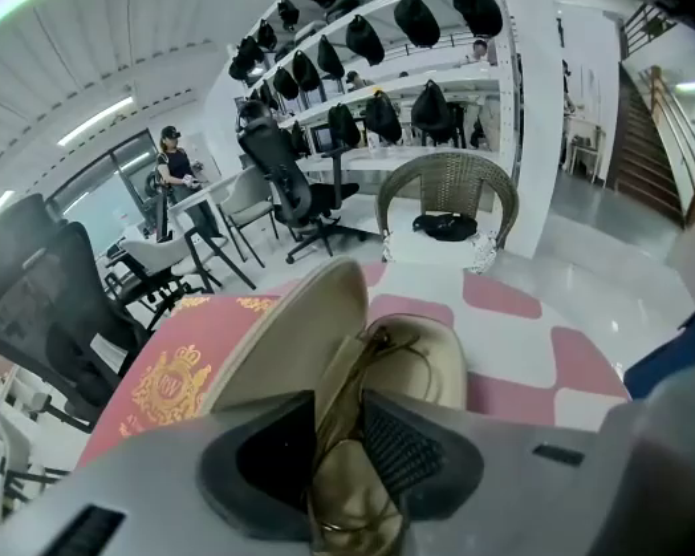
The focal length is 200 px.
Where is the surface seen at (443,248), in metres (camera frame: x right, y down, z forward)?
(0.347, -0.108, 0.691)

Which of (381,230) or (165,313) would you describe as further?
(165,313)

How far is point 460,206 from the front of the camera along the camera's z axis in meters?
0.836

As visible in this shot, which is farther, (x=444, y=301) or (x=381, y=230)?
(x=381, y=230)

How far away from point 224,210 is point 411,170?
1346 mm

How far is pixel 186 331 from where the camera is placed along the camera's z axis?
0.159 meters

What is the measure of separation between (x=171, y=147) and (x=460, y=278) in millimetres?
3088

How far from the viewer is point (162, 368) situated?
0.128 metres

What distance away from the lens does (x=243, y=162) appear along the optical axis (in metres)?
3.835

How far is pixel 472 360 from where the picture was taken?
145 millimetres

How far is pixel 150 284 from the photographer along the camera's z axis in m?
1.063

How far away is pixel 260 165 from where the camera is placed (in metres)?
1.235

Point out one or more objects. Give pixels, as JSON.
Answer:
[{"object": "open beige oval glasses case", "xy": [291, 344]}]

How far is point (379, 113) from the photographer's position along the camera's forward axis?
0.818 m

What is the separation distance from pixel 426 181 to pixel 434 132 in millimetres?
221

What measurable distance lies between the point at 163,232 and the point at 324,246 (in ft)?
4.250

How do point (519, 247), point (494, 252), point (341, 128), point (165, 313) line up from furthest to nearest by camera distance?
point (165, 313) > point (519, 247) > point (341, 128) > point (494, 252)

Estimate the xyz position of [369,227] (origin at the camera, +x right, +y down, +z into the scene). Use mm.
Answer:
(167, -383, 1502)
